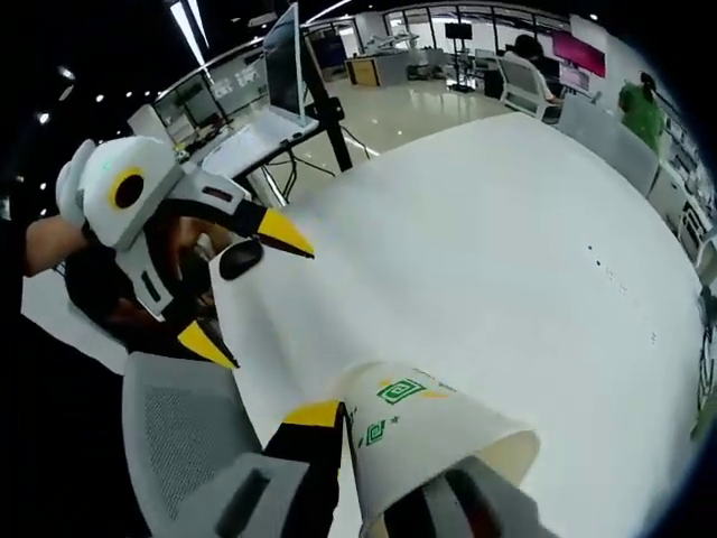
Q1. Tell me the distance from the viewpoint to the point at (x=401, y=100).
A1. ~265.0 cm.

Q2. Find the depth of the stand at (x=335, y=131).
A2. ~47.5 cm.

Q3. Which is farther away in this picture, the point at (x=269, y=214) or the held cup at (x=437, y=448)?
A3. The point at (x=269, y=214).

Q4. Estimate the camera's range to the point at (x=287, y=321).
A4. ~32.8 cm.

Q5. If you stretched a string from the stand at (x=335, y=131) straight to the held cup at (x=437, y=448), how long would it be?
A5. ~60.2 cm.

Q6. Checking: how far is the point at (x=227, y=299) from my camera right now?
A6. ~37.6 cm.

